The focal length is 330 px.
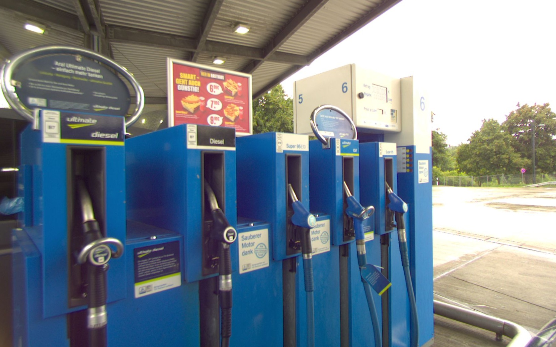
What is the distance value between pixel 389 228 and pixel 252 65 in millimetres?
8442

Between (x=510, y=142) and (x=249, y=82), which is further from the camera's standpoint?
(x=510, y=142)

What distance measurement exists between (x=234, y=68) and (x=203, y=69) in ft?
0.48

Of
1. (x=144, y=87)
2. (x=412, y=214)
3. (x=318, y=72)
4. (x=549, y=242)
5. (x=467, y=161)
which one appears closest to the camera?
(x=144, y=87)

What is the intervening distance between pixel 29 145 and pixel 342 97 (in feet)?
5.93

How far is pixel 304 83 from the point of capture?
7.19ft

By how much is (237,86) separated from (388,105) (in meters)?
0.87

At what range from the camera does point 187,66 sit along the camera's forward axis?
4.42 ft

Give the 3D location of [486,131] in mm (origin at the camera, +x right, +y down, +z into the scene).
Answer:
(31895, -6113, 50749)

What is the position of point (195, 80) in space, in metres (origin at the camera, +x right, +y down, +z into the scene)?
(-0.38, -0.41, 1.53)

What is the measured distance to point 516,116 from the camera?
50002 mm

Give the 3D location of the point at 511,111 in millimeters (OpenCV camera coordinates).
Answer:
(39061, -9959, 55392)

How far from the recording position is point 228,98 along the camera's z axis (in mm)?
1551

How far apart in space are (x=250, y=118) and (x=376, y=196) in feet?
66.7

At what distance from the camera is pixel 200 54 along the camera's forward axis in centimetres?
145

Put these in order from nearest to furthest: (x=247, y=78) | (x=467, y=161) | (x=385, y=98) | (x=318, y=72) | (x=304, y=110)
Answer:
(x=247, y=78)
(x=385, y=98)
(x=318, y=72)
(x=304, y=110)
(x=467, y=161)

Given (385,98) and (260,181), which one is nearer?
(385,98)

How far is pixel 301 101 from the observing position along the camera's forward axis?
7.23 feet

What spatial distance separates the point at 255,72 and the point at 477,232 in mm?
8508

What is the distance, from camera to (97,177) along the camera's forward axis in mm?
1367

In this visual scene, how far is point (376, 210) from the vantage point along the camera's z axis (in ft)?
42.6

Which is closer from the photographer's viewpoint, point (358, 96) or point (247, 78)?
point (247, 78)

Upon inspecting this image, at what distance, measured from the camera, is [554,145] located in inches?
1899
